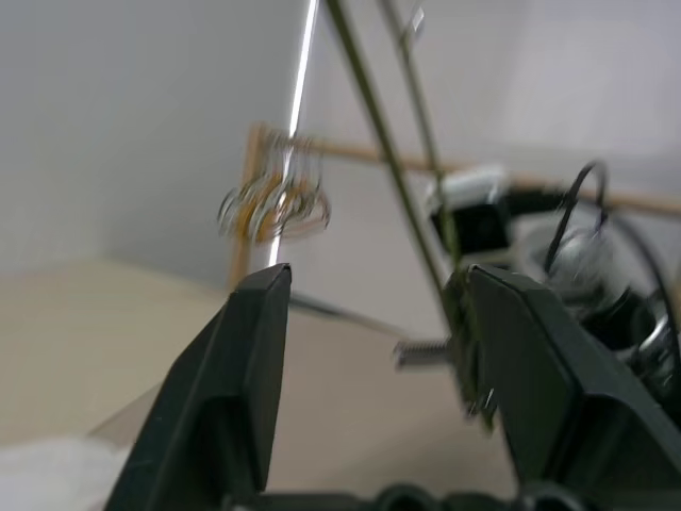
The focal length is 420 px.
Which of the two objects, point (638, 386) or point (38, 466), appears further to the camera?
point (38, 466)

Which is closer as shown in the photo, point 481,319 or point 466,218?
point 481,319

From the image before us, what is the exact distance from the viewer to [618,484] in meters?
0.066

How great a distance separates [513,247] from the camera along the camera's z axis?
0.792ft

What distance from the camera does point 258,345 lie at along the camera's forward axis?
0.221ft

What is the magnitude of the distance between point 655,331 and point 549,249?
0.306 feet

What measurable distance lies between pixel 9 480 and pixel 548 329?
0.350m

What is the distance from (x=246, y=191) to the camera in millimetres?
733

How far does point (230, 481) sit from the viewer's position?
0.228 feet

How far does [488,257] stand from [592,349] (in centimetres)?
18.2

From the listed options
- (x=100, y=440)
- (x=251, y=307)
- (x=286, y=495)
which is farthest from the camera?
(x=100, y=440)

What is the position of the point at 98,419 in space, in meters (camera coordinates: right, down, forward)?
(-0.212, 0.143, 0.358)

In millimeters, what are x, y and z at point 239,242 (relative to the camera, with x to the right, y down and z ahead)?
(-201, -27, 819)

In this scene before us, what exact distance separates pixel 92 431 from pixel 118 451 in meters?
0.051

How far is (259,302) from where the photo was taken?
0.075 m

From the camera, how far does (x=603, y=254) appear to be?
0.276m

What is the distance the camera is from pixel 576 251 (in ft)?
0.895

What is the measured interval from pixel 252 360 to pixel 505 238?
20.6 cm

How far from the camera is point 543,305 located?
75mm

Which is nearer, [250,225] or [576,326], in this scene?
[576,326]

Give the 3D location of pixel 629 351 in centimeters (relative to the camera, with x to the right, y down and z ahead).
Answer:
(18.7, 6.3, 27.2)

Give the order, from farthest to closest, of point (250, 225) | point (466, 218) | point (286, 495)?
point (250, 225), point (466, 218), point (286, 495)

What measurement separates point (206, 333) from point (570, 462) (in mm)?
67
